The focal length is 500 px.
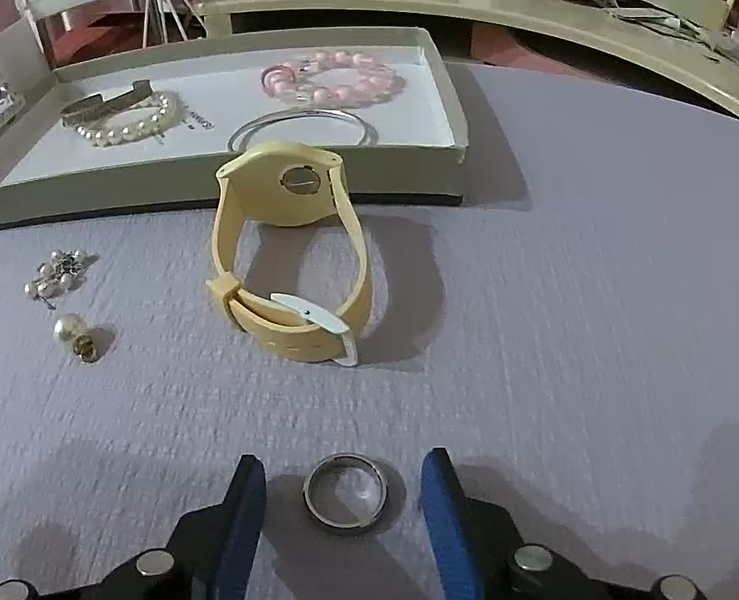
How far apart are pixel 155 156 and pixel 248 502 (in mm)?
206

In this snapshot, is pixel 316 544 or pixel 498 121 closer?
pixel 316 544

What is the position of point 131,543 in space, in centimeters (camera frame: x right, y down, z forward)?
(-6.3, 6.4, 10.9)

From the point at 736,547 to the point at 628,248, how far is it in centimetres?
13.0

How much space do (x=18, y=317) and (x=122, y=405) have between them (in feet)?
0.25

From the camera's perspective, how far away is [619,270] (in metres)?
0.18

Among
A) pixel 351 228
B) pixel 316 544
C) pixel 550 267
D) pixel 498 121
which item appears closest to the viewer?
pixel 316 544

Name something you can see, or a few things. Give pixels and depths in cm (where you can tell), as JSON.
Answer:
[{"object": "yellow watch", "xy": [294, 254], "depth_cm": 18.8}, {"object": "silver ring", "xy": [348, 492]}, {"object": "pink bead bracelet", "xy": [330, 77]}]

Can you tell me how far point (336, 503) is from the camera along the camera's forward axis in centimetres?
12.1

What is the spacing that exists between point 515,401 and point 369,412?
1.72 inches

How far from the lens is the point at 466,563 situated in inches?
2.91

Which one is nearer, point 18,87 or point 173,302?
point 173,302

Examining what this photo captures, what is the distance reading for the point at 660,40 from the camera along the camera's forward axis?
0.56 meters

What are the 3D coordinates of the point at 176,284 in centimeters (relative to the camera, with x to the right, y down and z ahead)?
(-7.2, -0.7, 17.7)

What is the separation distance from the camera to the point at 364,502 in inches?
4.75

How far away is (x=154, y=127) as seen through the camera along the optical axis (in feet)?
0.86

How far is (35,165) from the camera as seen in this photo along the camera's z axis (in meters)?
0.25

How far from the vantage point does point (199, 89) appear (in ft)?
1.01
